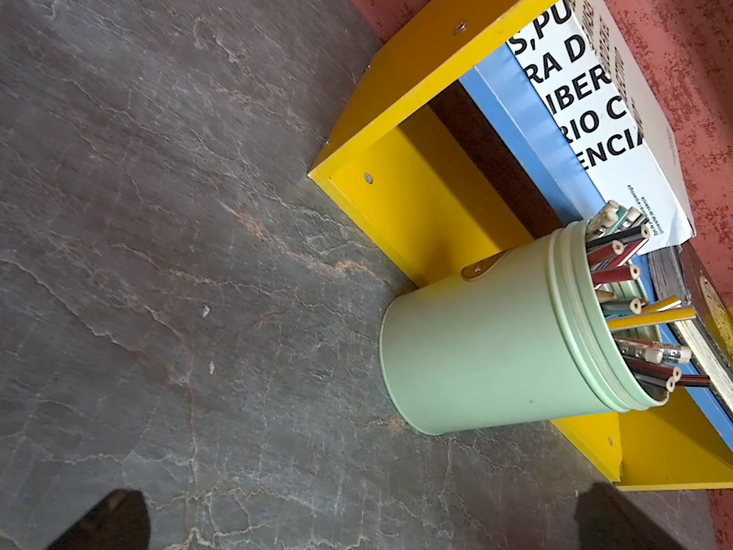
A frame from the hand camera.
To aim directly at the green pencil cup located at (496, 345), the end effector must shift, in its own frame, down.
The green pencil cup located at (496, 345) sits 7.6 in from the gripper's fingertips.
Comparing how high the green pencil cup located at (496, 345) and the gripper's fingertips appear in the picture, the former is higher.
